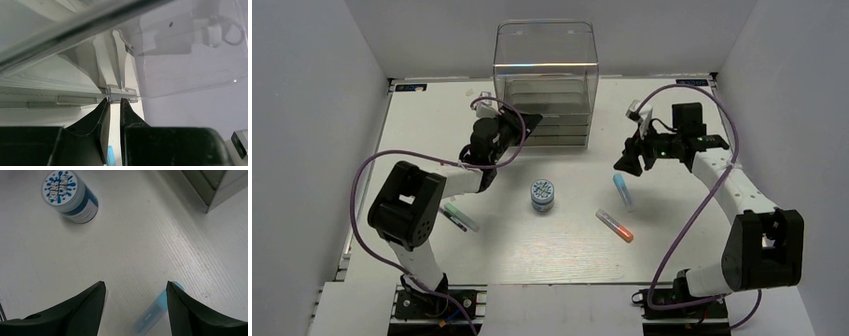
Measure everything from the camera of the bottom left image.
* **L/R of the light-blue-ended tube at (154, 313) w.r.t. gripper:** Right
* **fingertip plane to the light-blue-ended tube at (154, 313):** 3.5 cm
